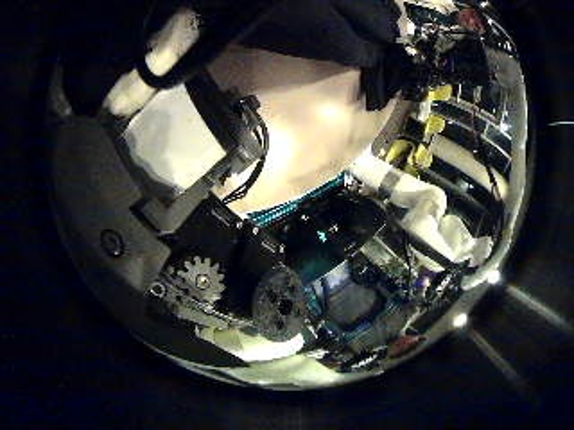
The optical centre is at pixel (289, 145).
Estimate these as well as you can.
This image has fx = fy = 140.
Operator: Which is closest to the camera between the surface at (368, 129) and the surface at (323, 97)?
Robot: The surface at (323, 97)
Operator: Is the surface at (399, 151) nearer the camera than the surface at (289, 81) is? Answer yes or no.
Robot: No
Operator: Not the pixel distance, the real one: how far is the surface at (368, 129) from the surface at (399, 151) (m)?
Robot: 2.64 m
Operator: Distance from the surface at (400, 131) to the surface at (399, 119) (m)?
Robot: 0.41 m
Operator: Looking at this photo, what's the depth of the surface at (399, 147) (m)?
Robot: 2.12 m
